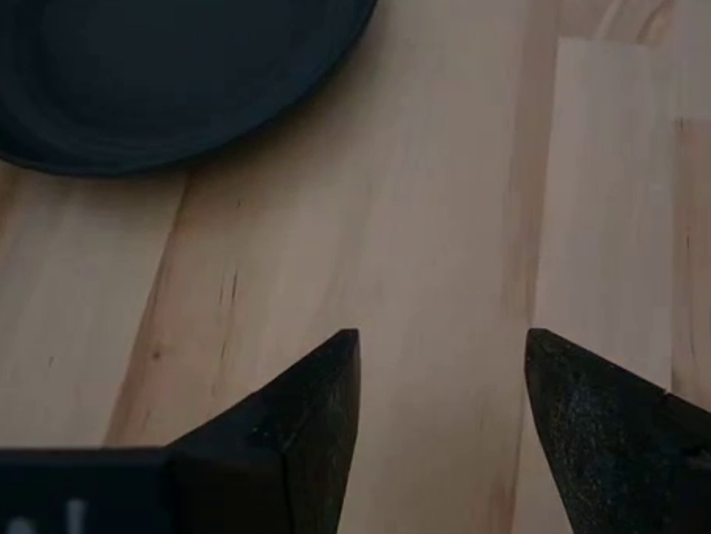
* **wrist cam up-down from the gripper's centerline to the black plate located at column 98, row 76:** up by 59 mm
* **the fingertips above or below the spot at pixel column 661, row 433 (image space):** above
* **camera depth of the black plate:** 212 mm
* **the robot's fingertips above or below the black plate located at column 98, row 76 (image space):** below
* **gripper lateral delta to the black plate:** left by 139 mm
